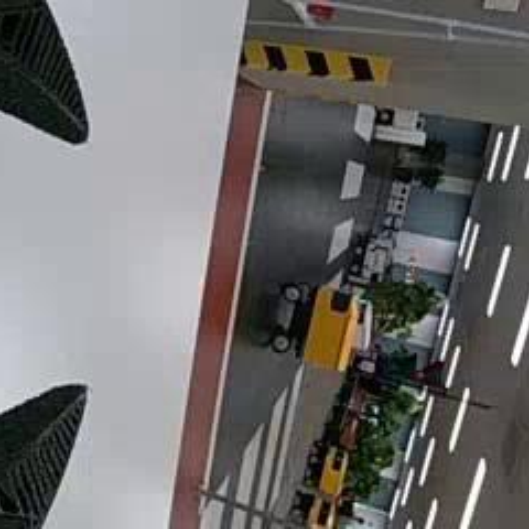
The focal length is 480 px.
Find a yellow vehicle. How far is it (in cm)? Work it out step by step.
Position in the image: (333, 320)
Endpoints: (325, 366), (340, 292)
Size in the image = sqrt((340 - 325)^2 + (366 - 292)^2) = 76 px
Actual size ≈ 69.3 cm
Distance from the camera = focal length * actual size / size in the image = 480 * 69.3 / 76 = 437.7 cm
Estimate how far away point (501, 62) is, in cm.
180.7
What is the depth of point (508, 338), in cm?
690.7
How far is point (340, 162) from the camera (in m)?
6.211
